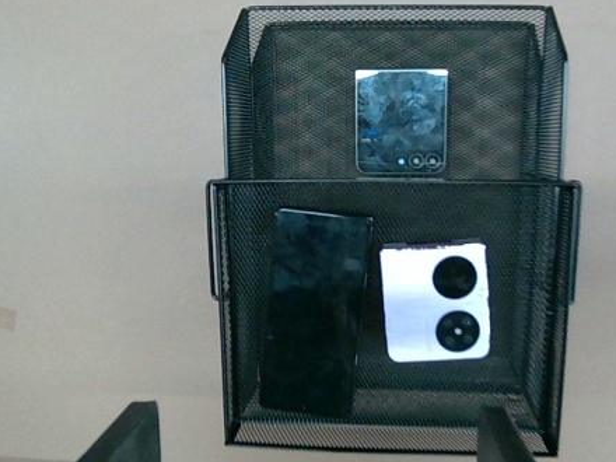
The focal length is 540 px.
What's the distance from my viewpoint to the spot at (472, 139)? Answer: 49.5 centimetres
the depth at the spot at (373, 286)? Answer: 43.9 centimetres
depth from camera for the spot at (230, 290) Answer: 41.8 centimetres
What's the spatial distance between the spot at (434, 276) and the spot at (373, 286)? Answer: 7.0 centimetres
